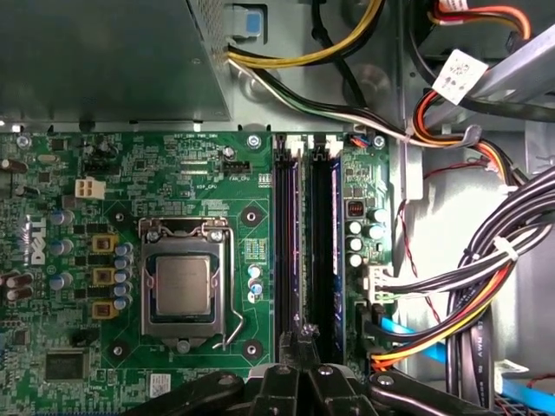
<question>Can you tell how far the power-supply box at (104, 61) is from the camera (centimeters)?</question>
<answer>about 13.4 cm</answer>
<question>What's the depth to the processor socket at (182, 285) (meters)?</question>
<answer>about 0.189 m</answer>
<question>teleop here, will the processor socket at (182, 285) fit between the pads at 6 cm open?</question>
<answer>yes</answer>
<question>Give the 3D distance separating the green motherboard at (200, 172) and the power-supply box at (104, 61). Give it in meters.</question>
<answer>about 0.078 m</answer>
